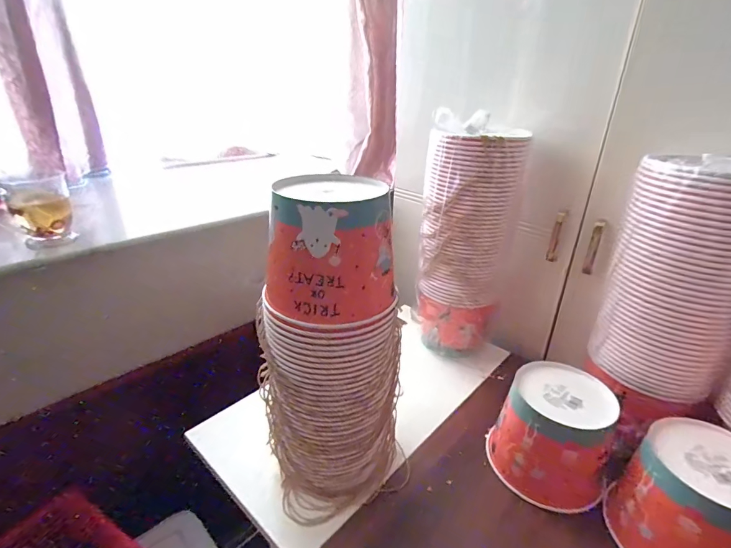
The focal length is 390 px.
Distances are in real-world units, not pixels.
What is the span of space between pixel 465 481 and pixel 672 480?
245 millimetres

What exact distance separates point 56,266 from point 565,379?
0.755 meters

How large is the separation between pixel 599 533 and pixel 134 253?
2.682ft

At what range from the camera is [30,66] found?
115.8cm

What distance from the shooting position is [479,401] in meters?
0.703

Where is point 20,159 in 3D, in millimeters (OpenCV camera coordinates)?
(-1625, -537, 1848)

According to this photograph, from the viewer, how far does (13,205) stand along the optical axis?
667 mm

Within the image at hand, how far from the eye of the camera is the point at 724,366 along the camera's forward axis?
0.510m

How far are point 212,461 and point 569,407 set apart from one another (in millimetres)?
546

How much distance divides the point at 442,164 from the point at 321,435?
1.551ft

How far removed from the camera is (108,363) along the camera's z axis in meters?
0.756

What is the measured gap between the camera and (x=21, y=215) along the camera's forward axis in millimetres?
722

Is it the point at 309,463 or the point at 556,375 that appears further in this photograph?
the point at 556,375

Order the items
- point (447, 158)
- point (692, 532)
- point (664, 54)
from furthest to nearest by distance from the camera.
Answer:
point (664, 54)
point (447, 158)
point (692, 532)

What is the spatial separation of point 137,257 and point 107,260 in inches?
1.96

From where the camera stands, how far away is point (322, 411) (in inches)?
18.90

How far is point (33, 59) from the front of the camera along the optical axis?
46.04 inches

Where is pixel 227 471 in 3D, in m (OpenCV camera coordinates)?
(-0.225, 0.322, 0.639)

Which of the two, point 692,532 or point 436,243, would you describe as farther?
point 436,243

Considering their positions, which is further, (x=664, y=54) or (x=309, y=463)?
(x=664, y=54)

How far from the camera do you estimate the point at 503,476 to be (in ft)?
1.864

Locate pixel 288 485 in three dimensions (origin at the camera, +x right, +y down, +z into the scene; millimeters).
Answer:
(-107, 294, 545)

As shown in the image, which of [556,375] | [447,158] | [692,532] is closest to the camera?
[692,532]
